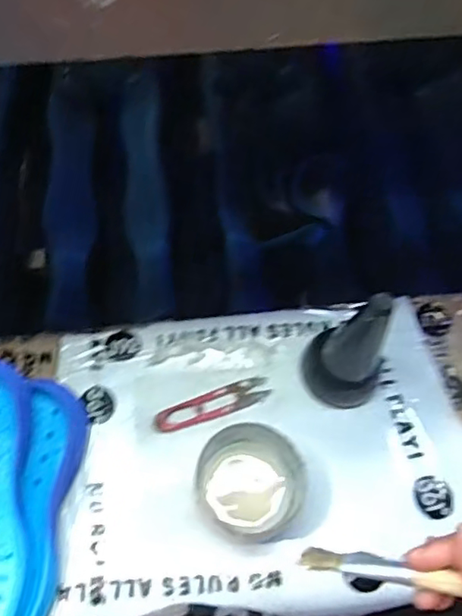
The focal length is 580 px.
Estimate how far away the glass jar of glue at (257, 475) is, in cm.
45.4
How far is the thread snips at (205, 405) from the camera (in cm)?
50.3
